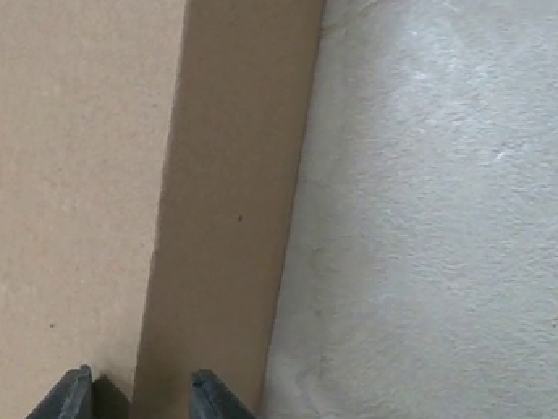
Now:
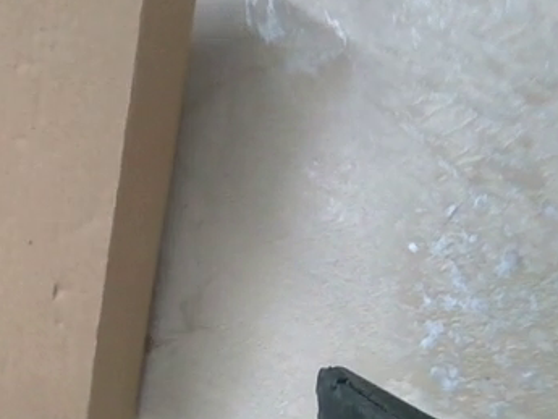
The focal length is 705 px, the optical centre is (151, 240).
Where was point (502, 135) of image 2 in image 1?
out of view
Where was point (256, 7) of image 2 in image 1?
out of view
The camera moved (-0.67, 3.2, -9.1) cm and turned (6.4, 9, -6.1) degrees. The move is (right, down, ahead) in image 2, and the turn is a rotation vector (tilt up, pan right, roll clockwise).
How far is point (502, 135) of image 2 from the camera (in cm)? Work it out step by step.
Same point in image 1: out of view, so can't triangulate
Depth by eye ≈ 21.9 cm
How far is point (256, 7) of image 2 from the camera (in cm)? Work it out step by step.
Same point in image 1: out of view, so can't triangulate
Depth by eye ≈ 27.0 cm
